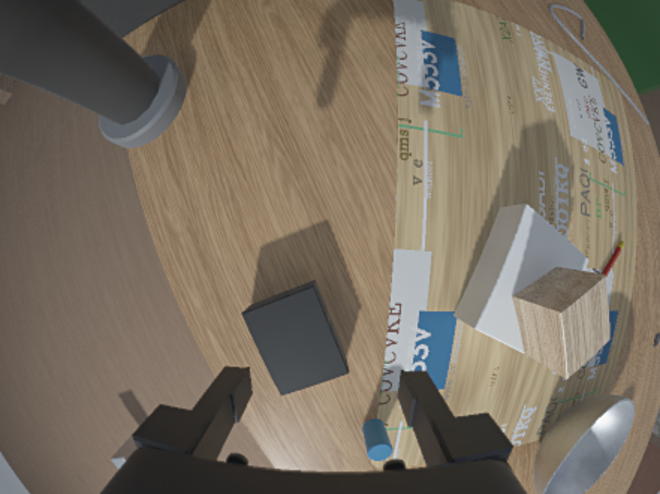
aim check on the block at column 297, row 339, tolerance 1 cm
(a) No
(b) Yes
(a) No
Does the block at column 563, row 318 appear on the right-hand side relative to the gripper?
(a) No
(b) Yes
(b) Yes
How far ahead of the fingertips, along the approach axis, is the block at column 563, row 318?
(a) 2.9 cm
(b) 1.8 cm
(b) 1.8 cm
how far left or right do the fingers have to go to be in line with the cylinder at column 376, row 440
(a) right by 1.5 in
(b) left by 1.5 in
(a) right by 1.5 in
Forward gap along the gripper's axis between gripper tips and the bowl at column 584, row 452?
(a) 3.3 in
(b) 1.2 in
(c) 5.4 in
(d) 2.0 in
(a) 3.3 in
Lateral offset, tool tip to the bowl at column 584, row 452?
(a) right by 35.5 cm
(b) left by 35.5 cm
(a) right by 35.5 cm
